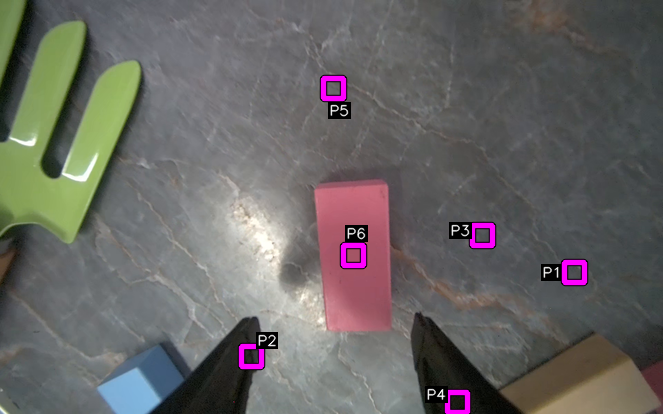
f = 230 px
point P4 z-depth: 6.4 centimeters
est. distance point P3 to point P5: 8.8 centimeters
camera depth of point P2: 8.9 centimeters
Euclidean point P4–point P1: 8.8 centimeters
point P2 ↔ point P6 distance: 5.3 centimeters
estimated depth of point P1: 10.4 centimeters
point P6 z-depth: 9.3 centimeters
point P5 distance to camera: 9.5 centimeters
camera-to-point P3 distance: 10.3 centimeters
